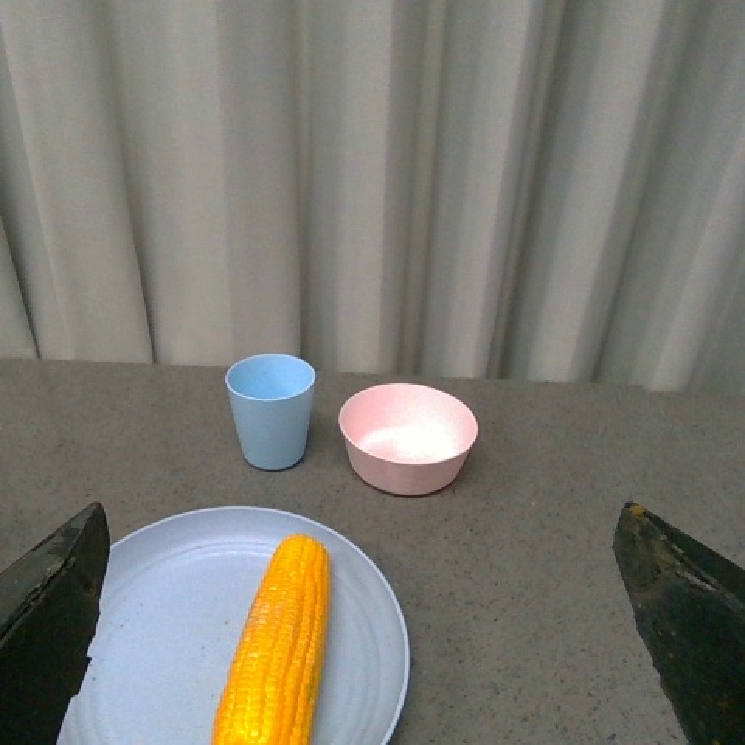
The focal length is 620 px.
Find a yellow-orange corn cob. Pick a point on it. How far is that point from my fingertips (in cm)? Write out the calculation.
Where the fingertips would meet: pixel (347, 519), depth ≈ 10.0 cm
Yellow-orange corn cob: pixel (275, 671), depth ≈ 32.3 cm
Forward = object depth − fingertip depth = 32.3 − 10.0 = 22.3 cm
Right of the fingertips ≈ -2.0 cm
Down from the fingertips ≈ 13.0 cm
Distance = √(forward² + right² + down²) = √(22.3² + (-2.0)² + 13.0²) = 25.9 cm
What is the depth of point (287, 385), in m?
0.577
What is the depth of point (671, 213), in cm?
61.4
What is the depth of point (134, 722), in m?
0.352
